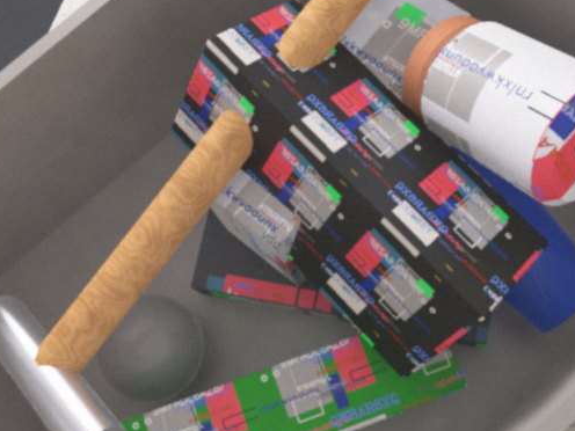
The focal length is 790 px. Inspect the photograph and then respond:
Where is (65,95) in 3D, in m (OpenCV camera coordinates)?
(-0.125, -0.067, 0.439)

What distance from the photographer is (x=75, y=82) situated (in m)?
0.437

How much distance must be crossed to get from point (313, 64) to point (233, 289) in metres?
0.165

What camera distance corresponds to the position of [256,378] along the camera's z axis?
43.4 cm

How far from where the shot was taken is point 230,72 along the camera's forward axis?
38.5 centimetres

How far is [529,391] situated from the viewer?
47.7 centimetres

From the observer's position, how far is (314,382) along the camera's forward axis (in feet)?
1.422

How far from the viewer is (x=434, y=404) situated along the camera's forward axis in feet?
1.615

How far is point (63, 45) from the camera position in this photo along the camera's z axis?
40.4 centimetres

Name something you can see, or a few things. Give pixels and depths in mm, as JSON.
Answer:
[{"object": "box", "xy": [364, 191], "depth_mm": 368}, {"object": "hammer", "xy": [175, 214], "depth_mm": 393}, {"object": "jar", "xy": [521, 108], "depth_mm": 347}]

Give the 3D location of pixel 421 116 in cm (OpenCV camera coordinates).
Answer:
(7.0, -5.2, 41.2)

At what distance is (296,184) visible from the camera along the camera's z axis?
0.393 metres
